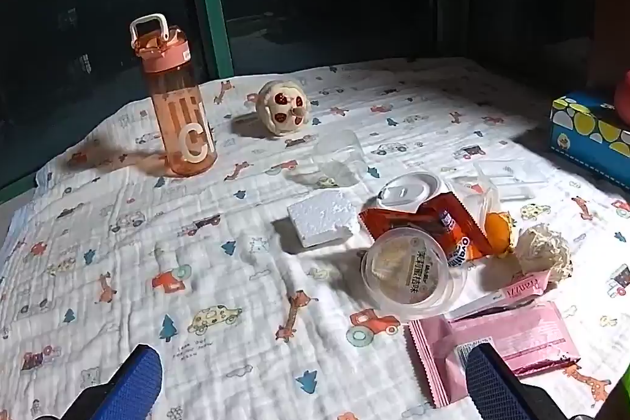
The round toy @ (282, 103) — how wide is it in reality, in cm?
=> 8.2 cm
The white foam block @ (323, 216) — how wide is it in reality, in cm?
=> 6.6 cm
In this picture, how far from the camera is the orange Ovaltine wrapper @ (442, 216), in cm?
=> Around 28.1 cm.
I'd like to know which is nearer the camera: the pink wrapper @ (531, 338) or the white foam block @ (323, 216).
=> the pink wrapper
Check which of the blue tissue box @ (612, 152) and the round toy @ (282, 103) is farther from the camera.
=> Farther: the round toy
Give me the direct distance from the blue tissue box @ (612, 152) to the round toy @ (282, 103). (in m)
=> Straight line: 0.494 m.
